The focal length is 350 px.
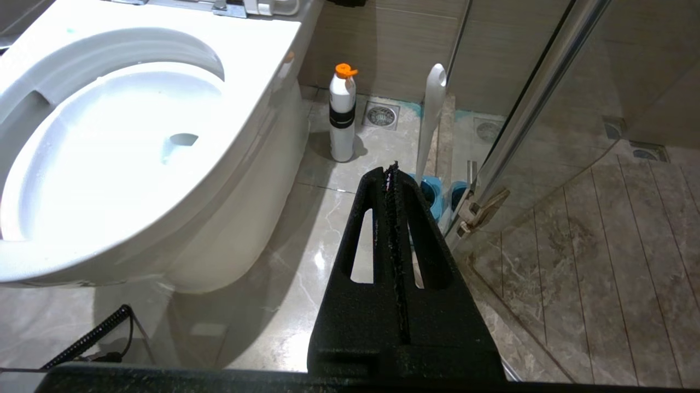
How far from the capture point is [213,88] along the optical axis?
0.599m

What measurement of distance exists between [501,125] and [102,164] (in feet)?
1.942

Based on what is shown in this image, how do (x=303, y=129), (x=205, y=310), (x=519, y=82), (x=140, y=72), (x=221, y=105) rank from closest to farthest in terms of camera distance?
(x=519, y=82)
(x=221, y=105)
(x=140, y=72)
(x=205, y=310)
(x=303, y=129)

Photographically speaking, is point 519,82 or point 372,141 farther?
point 372,141

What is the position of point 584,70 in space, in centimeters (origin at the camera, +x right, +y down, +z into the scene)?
(19.7, -10.7, 28.7)

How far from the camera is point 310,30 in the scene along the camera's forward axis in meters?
0.598

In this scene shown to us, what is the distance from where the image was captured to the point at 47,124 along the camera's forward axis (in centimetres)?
51.1

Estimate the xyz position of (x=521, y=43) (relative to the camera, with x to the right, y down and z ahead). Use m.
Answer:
(0.186, -0.166, 0.372)

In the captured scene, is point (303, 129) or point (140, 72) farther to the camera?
point (303, 129)

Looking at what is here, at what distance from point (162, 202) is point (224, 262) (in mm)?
318

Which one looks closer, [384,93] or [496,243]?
[496,243]

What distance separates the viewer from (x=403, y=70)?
3.086ft

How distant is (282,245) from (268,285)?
0.303ft

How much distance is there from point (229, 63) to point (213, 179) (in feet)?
0.640

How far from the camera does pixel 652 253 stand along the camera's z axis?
75.6cm

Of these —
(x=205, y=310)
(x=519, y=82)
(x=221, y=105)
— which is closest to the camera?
(x=519, y=82)

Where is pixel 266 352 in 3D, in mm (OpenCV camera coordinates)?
(-156, 295, 664)

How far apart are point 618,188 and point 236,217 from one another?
89.8 centimetres

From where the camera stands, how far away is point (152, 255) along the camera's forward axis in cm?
40.7

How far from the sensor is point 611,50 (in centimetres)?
27.9

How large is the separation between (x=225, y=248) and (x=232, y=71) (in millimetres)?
311

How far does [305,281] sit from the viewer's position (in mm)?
736

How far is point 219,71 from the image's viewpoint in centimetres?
58.3
